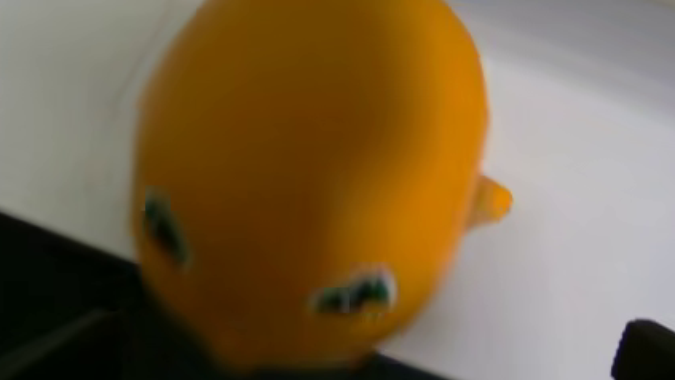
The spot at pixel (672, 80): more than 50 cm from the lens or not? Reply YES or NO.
NO
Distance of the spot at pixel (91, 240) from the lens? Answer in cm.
19.2 cm
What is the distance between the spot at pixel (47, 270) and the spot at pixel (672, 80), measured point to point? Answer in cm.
27.2 cm
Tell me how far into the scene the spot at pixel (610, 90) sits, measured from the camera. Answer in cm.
22.3 cm
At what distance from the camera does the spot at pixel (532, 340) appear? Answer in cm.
18.6 cm
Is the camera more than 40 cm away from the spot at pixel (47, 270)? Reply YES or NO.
NO
